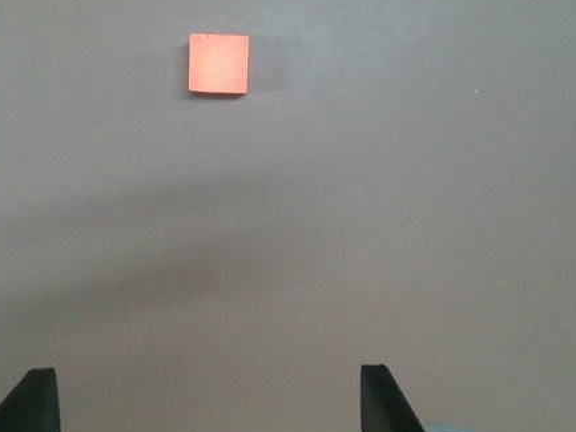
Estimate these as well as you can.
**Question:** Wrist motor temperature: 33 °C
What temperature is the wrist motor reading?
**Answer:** The wrist motor is reading 33 °C.

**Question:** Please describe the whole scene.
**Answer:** A small orange-pink block sits on a plain grey surface, toward the upper left of the view. Two dark gripper fingers reach in from the bottom edge, with a bit of something pale blue beside the right one. Soft shadows fall across the left side of the surface.

**Question:** What's the extra depth of point 253,212 beyond the orange block at pixel 218,64? Reply in plain English.
**Answer:** It's 90 mm deeper.

**Question:** From this vantage point, how far off is point 192,16? Reply in plain English.
**Answer:** Estimated at 569 mm.

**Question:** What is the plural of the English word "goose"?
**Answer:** Geese

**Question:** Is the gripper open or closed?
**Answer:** It is open.

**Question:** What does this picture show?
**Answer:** It shows a view past two dark gripper fingers of a small, square-looking block on a plain grey surface.

